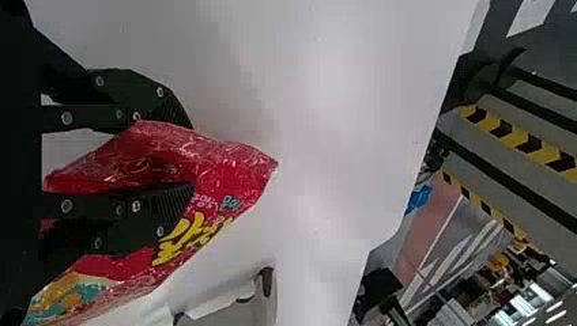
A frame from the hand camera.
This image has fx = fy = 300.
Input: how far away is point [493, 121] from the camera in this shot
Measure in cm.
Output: The camera is 203.7 cm from point [493, 121].
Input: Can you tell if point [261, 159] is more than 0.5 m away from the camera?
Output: nope
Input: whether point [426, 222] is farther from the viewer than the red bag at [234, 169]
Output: yep
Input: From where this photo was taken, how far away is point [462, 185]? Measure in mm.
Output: Depth: 2426 mm.
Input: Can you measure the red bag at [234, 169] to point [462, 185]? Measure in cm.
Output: approx 264.3 cm
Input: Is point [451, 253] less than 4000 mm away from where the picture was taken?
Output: nope
